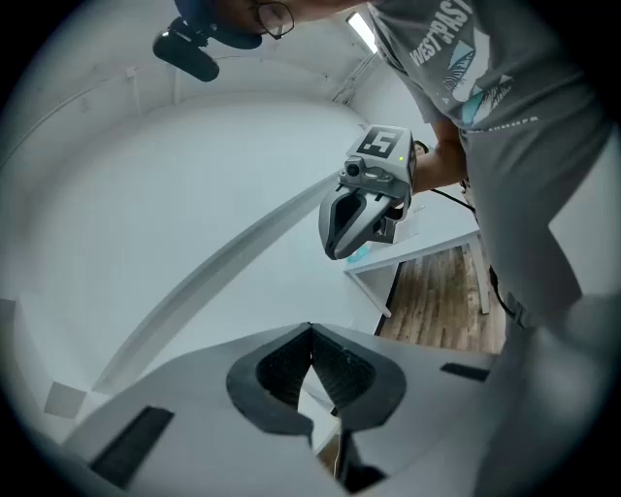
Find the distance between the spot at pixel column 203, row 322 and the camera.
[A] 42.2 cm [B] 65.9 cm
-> B
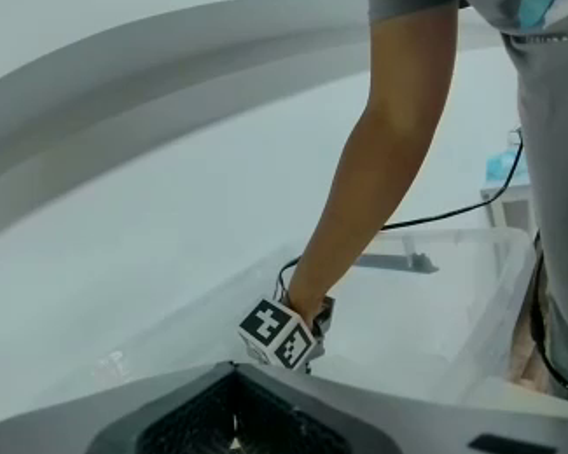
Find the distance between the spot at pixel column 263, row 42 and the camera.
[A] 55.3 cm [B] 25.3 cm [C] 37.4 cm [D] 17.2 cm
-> A
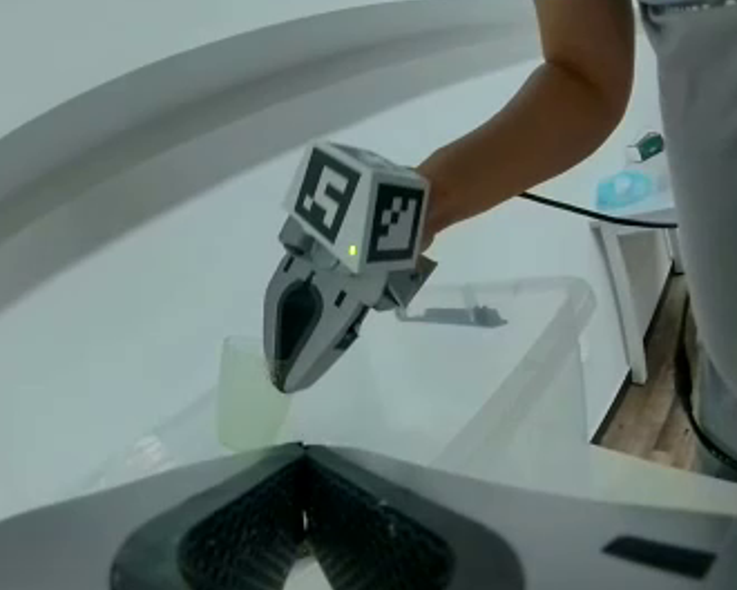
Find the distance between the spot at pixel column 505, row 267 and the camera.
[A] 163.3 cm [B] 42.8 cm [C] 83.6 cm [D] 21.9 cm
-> C
